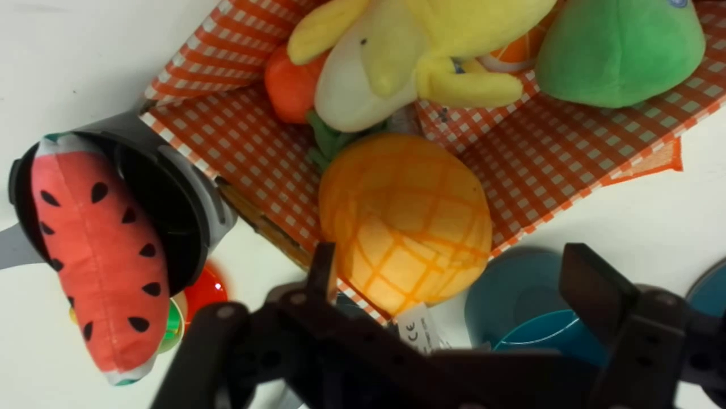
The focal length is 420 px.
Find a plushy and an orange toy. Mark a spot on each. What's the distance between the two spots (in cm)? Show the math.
Plushy: at (99, 234), depth: about 22.3 cm
Orange toy: at (404, 211), depth: about 17.9 cm
Gap across the image: about 16.0 cm
Depth gap = 22.3 - 17.9 = 4.4 cm
Total distance = sqrt(gap across the image^2 + depth gap^2) = sqrt(16.0^2 + 4.4^2) = 16.6 cm
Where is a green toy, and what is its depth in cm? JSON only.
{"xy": [624, 47], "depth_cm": 17.9}
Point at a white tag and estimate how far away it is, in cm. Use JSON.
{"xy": [417, 331], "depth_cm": 19.0}
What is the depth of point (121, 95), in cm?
29.3
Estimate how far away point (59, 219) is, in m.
0.219
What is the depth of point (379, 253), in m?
0.184
